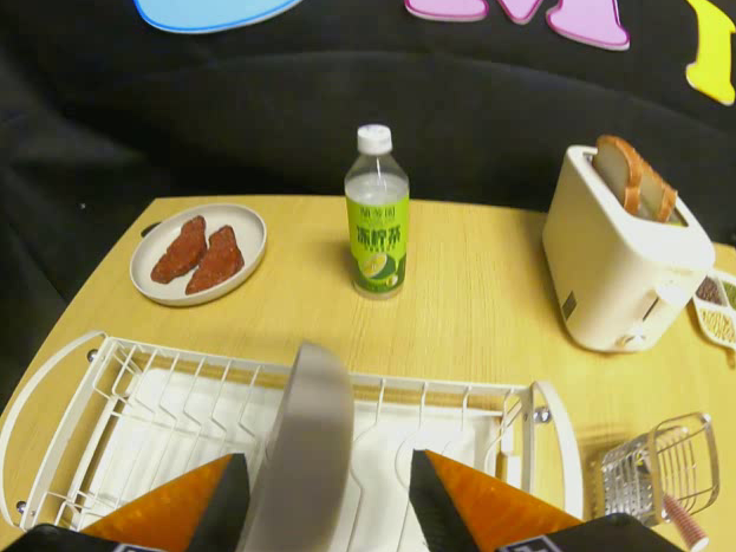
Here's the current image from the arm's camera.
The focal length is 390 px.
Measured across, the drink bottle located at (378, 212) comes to 2 in.
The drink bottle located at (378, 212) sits 13 in from the camera.
